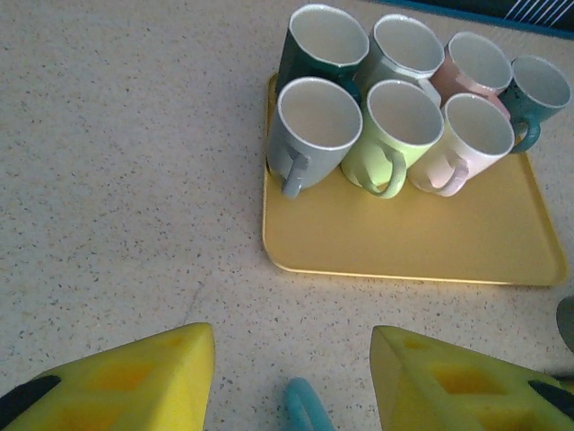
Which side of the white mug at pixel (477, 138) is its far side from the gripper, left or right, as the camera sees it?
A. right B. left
A
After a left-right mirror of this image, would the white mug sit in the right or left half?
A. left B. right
A
